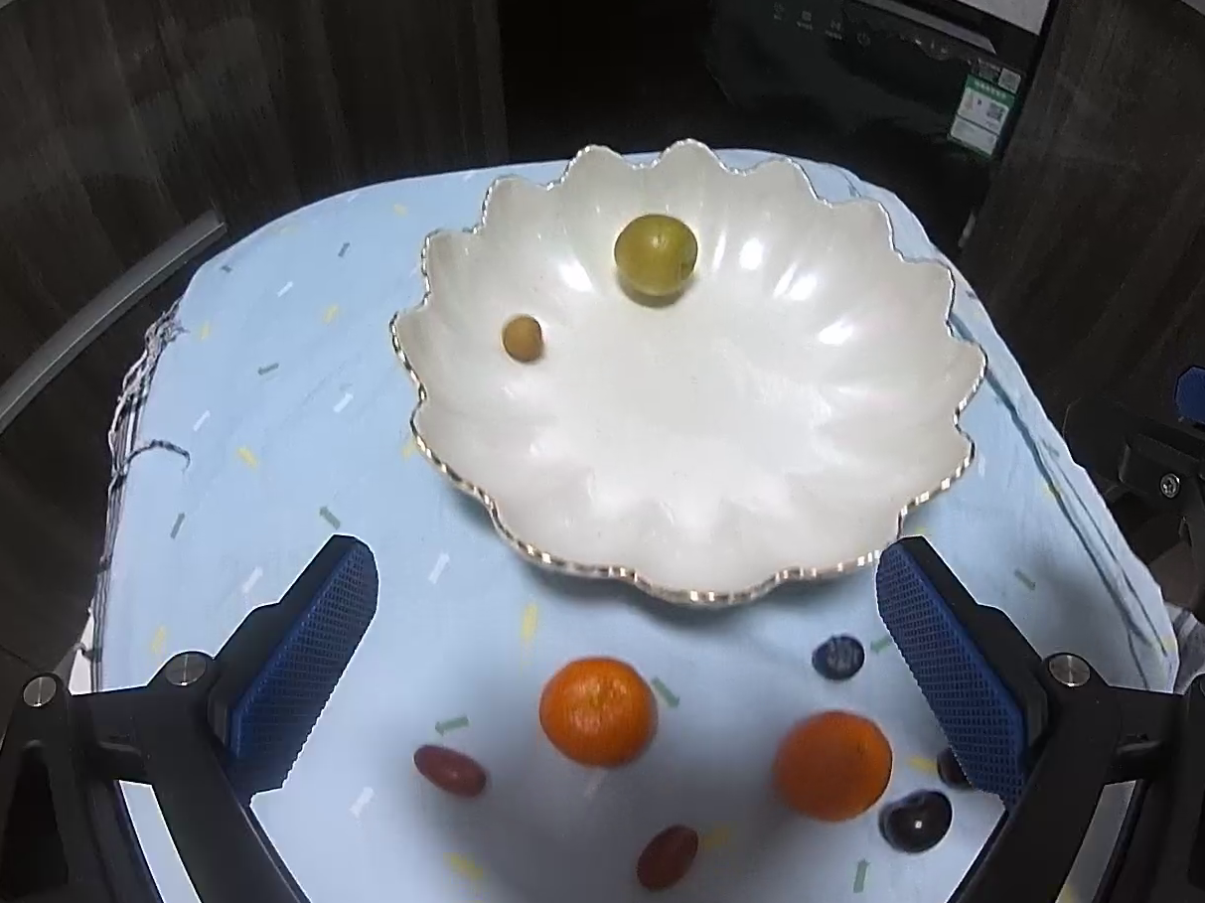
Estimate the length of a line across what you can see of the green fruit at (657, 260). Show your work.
Physical size ≈ 4.8 cm
Endpoints: (614, 260), (696, 260)
Size in pixels = 696 − 614 = 82 px
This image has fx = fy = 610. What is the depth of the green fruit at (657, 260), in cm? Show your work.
Depth = focal length × physical size ÷ size in pixels = 610 × 4.8 ÷ 82 = 35.7 cm
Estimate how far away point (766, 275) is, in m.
0.366
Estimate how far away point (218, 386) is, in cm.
31.4
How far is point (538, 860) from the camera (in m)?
0.177
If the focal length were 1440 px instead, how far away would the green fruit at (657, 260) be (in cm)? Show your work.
Depth = focal length × physical size ÷ size in pixels = 1440 × 4.8 ÷ 82 = 84.3 cm
